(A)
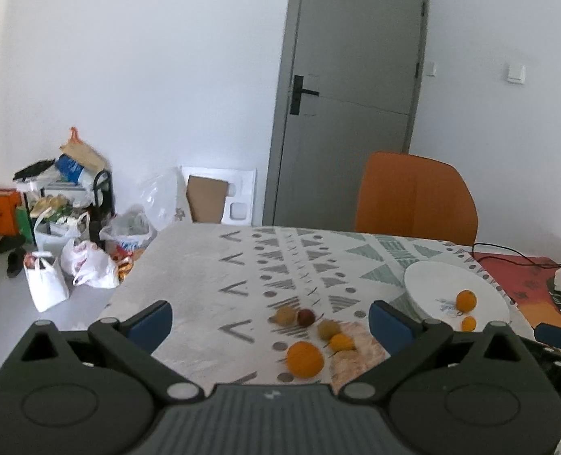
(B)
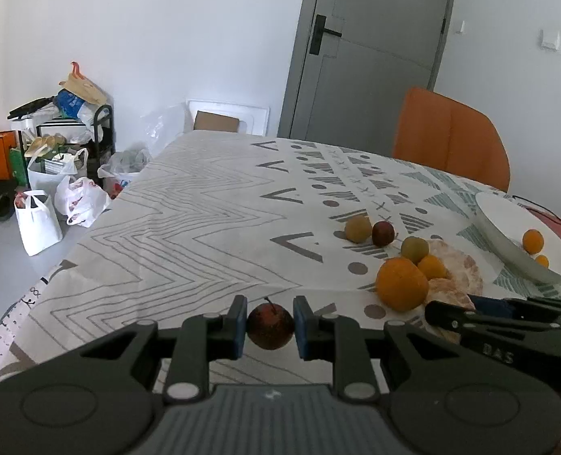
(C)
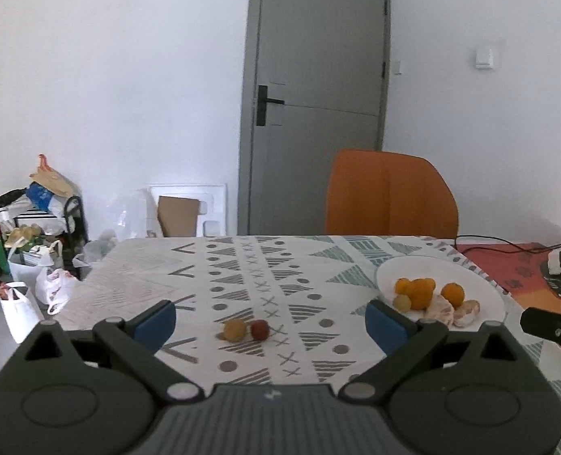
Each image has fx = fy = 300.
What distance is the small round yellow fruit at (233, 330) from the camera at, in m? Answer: 0.321
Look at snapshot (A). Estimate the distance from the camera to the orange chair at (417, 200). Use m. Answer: 0.949
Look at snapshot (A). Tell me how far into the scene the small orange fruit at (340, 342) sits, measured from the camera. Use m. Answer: 0.348
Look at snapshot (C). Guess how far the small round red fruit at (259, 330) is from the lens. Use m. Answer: 0.326
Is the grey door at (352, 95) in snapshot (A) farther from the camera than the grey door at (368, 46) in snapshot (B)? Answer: yes
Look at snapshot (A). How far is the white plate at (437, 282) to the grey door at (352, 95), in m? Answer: 1.492
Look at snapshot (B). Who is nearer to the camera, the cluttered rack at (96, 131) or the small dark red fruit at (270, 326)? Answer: small dark red fruit
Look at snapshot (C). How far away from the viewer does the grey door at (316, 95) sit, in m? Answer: 1.670
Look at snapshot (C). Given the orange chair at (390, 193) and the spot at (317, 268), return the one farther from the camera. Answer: orange chair at (390, 193)
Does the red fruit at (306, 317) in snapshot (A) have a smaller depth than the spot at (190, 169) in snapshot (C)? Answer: yes
